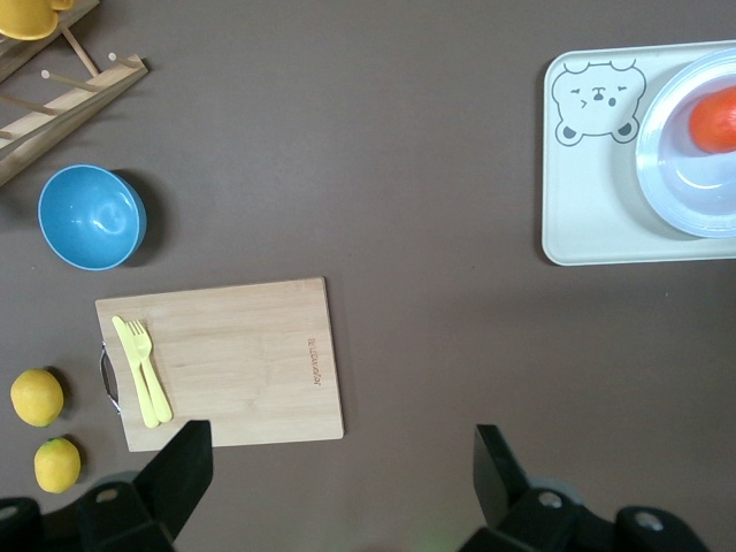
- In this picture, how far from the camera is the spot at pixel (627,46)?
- 545 mm
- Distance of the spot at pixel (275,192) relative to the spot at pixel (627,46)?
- 479 mm
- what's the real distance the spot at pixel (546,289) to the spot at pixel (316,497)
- 463 mm
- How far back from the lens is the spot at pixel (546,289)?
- 606 mm
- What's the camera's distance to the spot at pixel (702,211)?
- 575 mm
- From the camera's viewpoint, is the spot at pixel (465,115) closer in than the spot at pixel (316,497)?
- Yes
